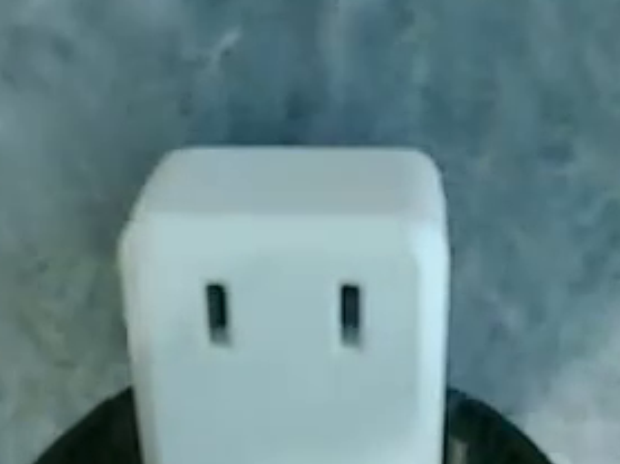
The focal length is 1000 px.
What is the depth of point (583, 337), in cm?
11.7
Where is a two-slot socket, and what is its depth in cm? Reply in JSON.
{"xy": [217, 293], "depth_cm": 9.5}
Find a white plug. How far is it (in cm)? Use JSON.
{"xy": [282, 266], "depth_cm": 9.1}
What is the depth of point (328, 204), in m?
0.091
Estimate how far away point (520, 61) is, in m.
0.106
